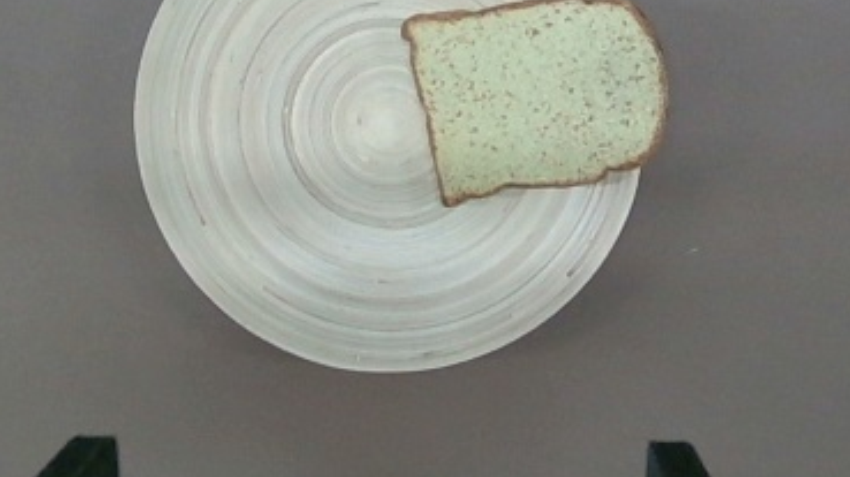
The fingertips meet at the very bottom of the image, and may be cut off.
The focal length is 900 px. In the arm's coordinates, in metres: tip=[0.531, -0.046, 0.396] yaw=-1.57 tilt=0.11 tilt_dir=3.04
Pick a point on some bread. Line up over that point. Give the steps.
Bread: pixel (540, 88)
Where the gripper would land: (432, 105)
Gap right in the image ≈ 0.062 m
Gap up in the image ≈ 0.012 m
Image right, in the arm's axes = (cos(yaw), sin(yaw)) = (cos(-1.57), sin(-1.57)) = (0.001, -1.000)
Image up, in the arm's axes = (-sin(yaw), cos(yaw)) = (1.000, 0.001)
Move = gap right × image right + gap up × image up = 0.062 × (0.001, -1.000) + 0.012 × (1.000, 0.001) = (0.012, -0.062) m
New position = tip + move = (0.531, -0.046) + (0.012, -0.062) = (0.543, -0.108) m
Distance to move = √(0.012² + (-0.062)²) = 0.063 m
Lined up already (within 0.02 m)? 0.063 ≥ 0.02, so no
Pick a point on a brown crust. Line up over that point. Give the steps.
Brown crust: pixel (498, 8)
Where the gripper would land: (432, 105)
Gap right in the image ≈ 0.039 m
Gap up in the image ≈ 0.058 m
Image right, in the arm's axes = (cos(yaw), sin(yaw)) = (cos(-1.57), sin(-1.57)) = (0.001, -1.000)
Image up, in the arm's axes = (-sin(yaw), cos(yaw)) = (1.000, 0.001)
Move = gap right × image right + gap up × image up = 0.039 × (0.001, -1.000) + 0.058 × (1.000, 0.001) = (0.058, -0.039) m
New position = tip + move = (0.531, -0.046) + (0.058, -0.039) = (0.589, -0.085) m
Distance to move = √(0.058² + (-0.039)²) = 0.070 m
Lined up already (within 0.02 m)? 0.070 ≥ 0.02, so no
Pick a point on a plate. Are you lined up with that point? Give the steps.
Plate: pixel (279, 120)
Where the gripper would land: (432, 105)
Gap right in the image ≈ -0.094 m
Gap up in the image ≈ -0.011 m
Image right, in the arm's axes = (cos(yaw), sin(yaw)) = (cos(-1.57), sin(-1.57)) = (0.001, -1.000)
Image up, in the arm's axes = (-sin(yaw), cos(yaw)) = (1.000, 0.001)
Move = gap right × image right + gap up × image up = -0.094 × (0.001, -1.000) + (-0.011) × (1.000, 0.001) = (-0.011, 0.094) m
New position = tip + move = (0.531, -0.046) + (-0.011, 0.094) = (0.520, 0.048) m
Distance to move = √((-0.011)² + 0.094²) = 0.095 m
Lined up (within 0.02 m)? 0.095 ≥ 0.02, so no
